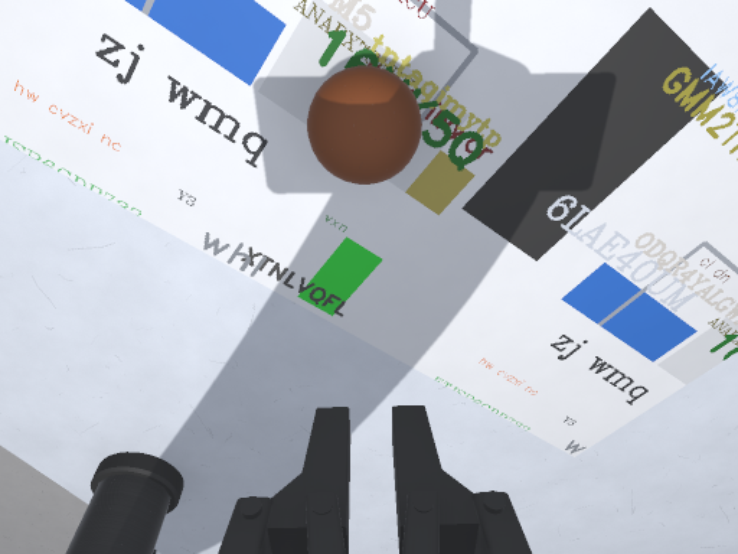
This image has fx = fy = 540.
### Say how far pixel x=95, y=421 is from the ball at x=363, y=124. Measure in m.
Estimated: 0.418 m.

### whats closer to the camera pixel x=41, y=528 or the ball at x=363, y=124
That's the ball at x=363, y=124.

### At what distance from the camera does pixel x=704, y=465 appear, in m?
I'd estimate 0.546 m.

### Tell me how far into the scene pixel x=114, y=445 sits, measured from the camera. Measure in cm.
Approximately 54.3 cm.

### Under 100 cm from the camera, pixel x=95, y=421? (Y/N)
Y

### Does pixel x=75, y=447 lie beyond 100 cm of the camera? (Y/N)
N

